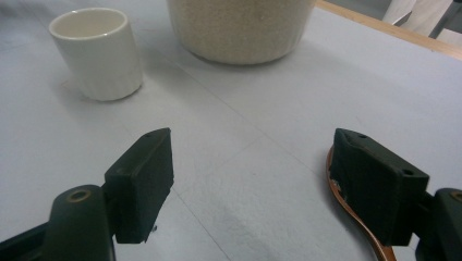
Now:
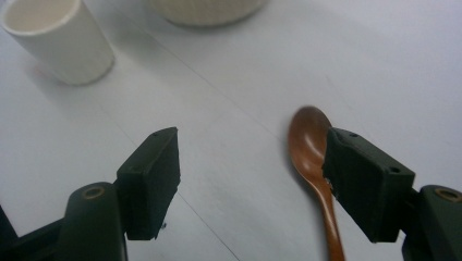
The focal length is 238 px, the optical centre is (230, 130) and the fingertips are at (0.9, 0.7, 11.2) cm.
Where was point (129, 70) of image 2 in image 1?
[155, 94]
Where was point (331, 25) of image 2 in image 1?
[355, 76]
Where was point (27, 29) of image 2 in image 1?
[71, 36]
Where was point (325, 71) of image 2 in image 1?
[354, 113]
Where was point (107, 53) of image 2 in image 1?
[138, 76]
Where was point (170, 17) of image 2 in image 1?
[203, 52]
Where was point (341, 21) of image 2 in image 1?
[364, 73]
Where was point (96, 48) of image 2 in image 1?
[129, 67]
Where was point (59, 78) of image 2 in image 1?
[84, 93]
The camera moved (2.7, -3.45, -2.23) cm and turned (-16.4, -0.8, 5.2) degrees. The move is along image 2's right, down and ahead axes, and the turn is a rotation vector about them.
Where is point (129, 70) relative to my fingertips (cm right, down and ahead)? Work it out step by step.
In image 1: (155, 94)
Lens distortion: small
With the camera's turn undone = (155, 94) rotated by (16.4, 0.8, -5.2) degrees = (146, 27)
Shift in y = 27 - 70 = -43 px
Pixels from centre = 27 - 130 = -103 px
Depth = (focal length * move down - pixels from centre * move ahead) / shift = (238 * (-3.45) - (-103) * (-2.23)) / (-43) = (-821.1 - 229.69) / (-43) = -1050.79 / (-43) = 24.4 cm
Right of the camera ≈ -10.5 cm
Down from the camera ≈ -6.2 cm
Offset = (right, down, depth) - fingertips = (-10.5, -6.2, 24.4) - (0.9, 0.7, 11.2) = (-11.4, -6.9, 13.2) cm
Would closing now pinch that exact spot? no
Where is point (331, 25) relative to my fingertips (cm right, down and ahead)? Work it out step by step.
In image 1: (355, 76)
Lens distortion: small
With the camera's turn undone = (355, 76) rotated by (16.4, 0.8, -5.2) degrees = (366, -17)
Shift in y = -17 - 25 = -42 px
Pixels from centre = -17 - 130 = -147 px
Depth = (focal length * move down - pixels from centre * move ahead) / shift = (238 * (-3.45) - (-147) * (-2.23)) / (-42) = (-821.1 - 327.81) / (-42) = -1148.91 / (-42) = 27.4 cm
Right of the camera ≈ 11.8 cm
Down from the camera ≈ -12.2 cm
Offset = (right, down, depth) - fingertips = (11.8, -12.2, 27.4) - (0.9, 0.7, 11.2) = (10.9, -12.9, 16.2) cm
Would closing now pinch that exact spot? no
